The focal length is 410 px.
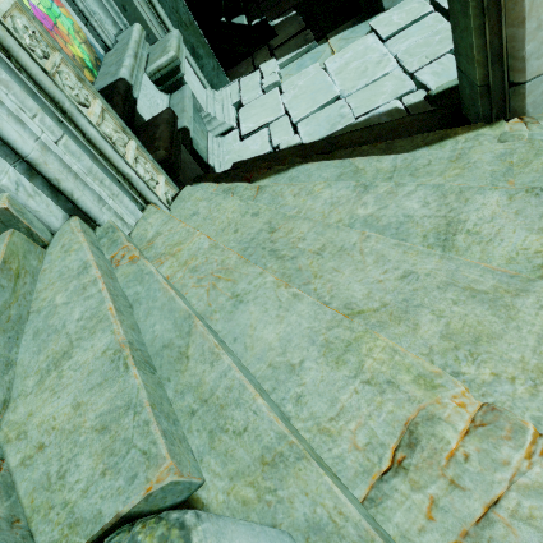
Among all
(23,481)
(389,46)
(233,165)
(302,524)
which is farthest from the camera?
(389,46)

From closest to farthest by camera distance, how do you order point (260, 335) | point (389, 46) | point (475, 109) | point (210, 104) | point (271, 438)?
point (271, 438) → point (260, 335) → point (475, 109) → point (389, 46) → point (210, 104)

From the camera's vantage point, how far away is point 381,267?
2.27m

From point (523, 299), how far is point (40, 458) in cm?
222

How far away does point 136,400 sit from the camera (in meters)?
1.62

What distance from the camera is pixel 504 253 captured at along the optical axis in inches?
84.1

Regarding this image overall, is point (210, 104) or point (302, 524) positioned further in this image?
point (210, 104)

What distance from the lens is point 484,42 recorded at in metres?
3.10

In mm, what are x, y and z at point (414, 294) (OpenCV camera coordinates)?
(724, 126, 2070)

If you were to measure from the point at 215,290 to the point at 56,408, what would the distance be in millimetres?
1076

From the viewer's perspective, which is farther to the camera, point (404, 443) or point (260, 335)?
point (260, 335)

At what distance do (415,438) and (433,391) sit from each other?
0.20m

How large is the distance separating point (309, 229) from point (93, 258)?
1383 mm

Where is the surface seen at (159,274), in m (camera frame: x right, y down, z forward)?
(-0.69, 0.03, 2.51)

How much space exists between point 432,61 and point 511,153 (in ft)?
9.35

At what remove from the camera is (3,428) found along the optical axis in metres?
1.94

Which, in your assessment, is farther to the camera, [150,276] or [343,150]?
[343,150]

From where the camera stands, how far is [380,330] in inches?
79.8

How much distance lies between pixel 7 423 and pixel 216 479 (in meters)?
1.21

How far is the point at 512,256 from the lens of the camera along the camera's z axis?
82.9 inches

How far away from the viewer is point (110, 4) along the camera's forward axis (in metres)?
6.07

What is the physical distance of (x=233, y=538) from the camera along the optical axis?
3.48 ft

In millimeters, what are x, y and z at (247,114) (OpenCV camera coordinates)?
(-366, -2322, 6525)
